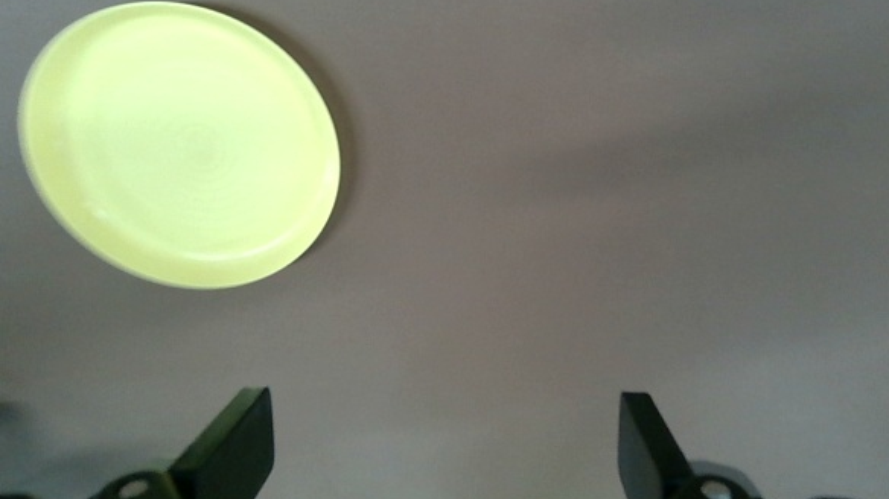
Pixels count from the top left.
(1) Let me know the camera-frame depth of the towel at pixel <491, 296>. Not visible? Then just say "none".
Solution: none
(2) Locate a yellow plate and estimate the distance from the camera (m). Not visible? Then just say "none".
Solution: <181, 145>, 0.370 m
